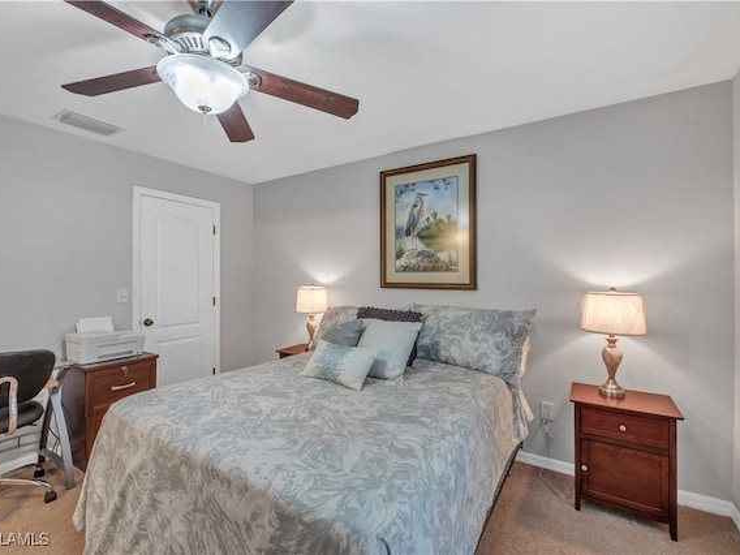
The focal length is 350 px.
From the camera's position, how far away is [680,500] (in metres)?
2.04

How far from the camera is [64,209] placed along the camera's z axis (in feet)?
9.08

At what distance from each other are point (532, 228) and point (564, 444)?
153cm

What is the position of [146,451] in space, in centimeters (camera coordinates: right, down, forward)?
(-88, 69, 140)

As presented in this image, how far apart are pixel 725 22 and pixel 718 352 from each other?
1673 millimetres

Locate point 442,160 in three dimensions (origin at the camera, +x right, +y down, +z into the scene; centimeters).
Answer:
(60, -97, 287)

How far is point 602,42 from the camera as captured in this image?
167 centimetres

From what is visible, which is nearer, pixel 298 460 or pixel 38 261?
pixel 298 460

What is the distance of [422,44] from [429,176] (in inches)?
50.3

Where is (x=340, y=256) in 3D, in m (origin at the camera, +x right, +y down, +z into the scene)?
(-0.29, -0.22, 3.53)

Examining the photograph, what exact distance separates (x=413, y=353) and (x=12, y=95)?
305cm

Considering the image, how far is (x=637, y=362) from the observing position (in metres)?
2.15

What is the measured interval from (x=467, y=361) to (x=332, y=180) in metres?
2.29

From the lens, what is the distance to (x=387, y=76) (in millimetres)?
1986

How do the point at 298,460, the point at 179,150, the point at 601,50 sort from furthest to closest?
the point at 179,150, the point at 601,50, the point at 298,460

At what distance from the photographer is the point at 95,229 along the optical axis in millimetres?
2939

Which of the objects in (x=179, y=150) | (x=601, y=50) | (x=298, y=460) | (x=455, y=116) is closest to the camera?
(x=298, y=460)

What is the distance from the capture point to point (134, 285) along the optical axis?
316 cm

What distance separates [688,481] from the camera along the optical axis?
203 cm

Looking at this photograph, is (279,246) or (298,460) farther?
(279,246)

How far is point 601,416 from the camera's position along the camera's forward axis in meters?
1.91

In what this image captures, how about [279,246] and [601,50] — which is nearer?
[601,50]

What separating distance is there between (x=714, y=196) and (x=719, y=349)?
0.88 meters
